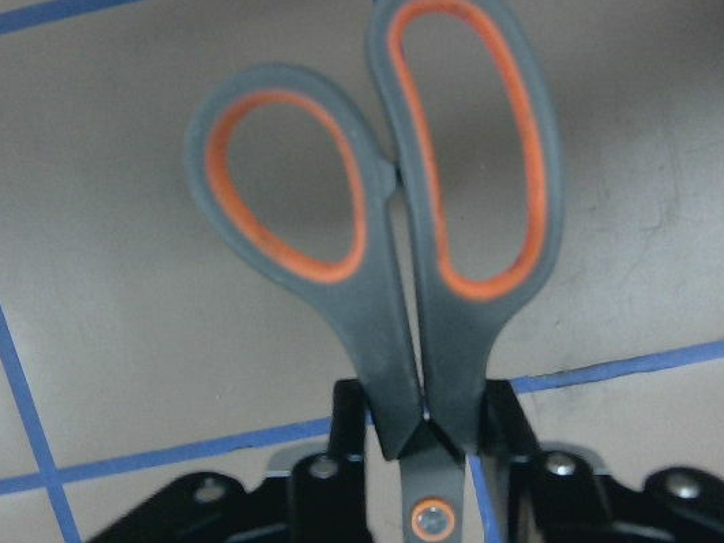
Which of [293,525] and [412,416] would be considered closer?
[293,525]

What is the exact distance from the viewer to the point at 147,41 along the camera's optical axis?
0.32 meters

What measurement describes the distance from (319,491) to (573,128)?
10.42 inches

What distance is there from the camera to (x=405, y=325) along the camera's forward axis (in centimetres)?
14.3

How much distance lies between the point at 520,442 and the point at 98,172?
279mm

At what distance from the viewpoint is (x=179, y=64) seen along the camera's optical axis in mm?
320

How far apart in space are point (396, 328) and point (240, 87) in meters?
0.07

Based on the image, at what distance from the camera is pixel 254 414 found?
1.171ft

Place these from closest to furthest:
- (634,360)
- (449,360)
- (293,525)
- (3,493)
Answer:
1. (293,525)
2. (449,360)
3. (634,360)
4. (3,493)

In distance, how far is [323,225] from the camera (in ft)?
1.10

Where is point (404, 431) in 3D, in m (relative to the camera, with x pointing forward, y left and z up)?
(0.148, -0.010, -0.037)

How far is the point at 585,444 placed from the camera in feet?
1.16

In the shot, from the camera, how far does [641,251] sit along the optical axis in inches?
13.01

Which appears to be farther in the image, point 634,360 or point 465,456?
point 634,360

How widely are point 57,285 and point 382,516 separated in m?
0.22

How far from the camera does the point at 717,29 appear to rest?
30.6 cm

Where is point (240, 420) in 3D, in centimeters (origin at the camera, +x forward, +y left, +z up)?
(35.8, 6.7, -8.3)

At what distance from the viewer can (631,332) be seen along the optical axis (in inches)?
13.36

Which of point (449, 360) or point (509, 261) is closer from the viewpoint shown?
point (449, 360)

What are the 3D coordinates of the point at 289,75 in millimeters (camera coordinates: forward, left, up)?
(147, 17, 45)

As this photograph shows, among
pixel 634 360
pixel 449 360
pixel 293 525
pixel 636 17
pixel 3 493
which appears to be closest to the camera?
pixel 293 525

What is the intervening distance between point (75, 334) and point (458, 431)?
0.27m

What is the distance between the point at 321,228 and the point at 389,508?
164 mm
